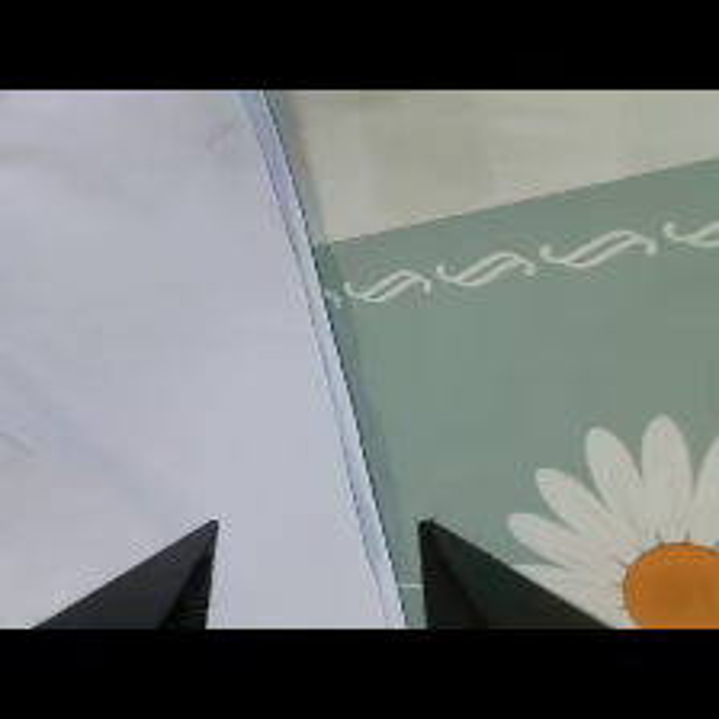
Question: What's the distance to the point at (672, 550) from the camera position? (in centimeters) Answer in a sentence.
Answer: The estimated depth of the point at (672, 550) from the camera is 23.2 centimeters.

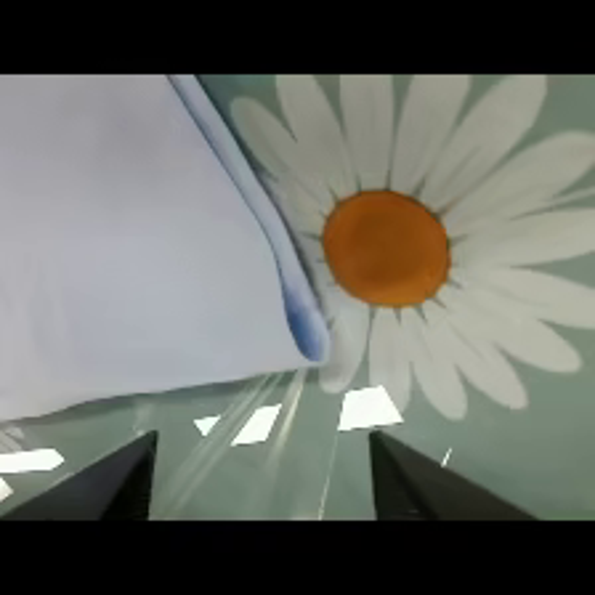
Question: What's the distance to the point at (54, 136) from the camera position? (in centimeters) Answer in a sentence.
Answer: The estimated depth of the point at (54, 136) from the camera is 20.7 centimeters.

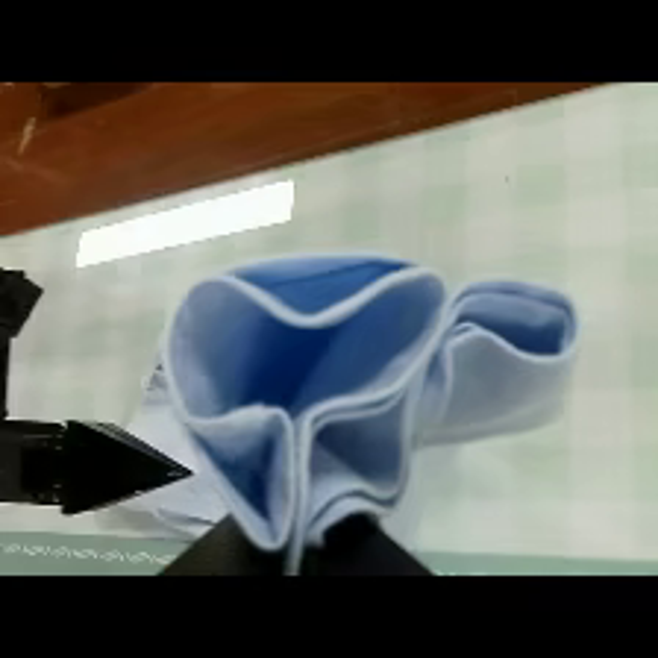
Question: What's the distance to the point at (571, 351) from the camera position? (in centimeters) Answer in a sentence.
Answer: The estimated depth of the point at (571, 351) from the camera is 48.8 centimeters.

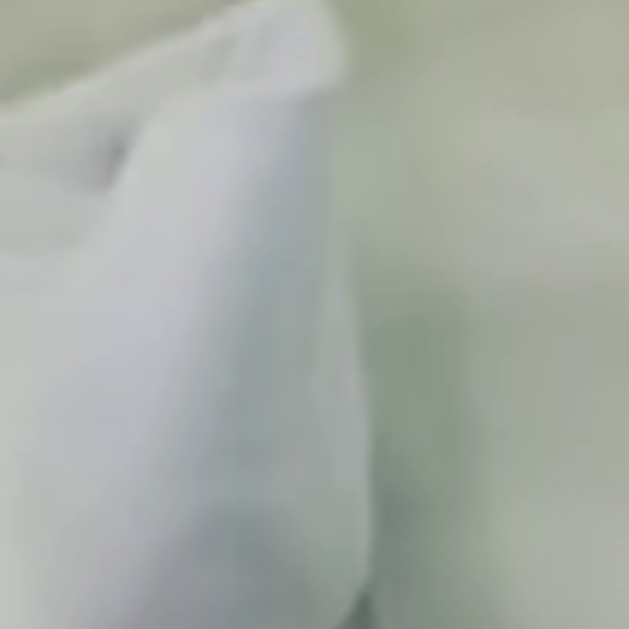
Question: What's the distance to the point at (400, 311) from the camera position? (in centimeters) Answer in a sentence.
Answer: The estimated depth of the point at (400, 311) from the camera is 26.6 centimeters.

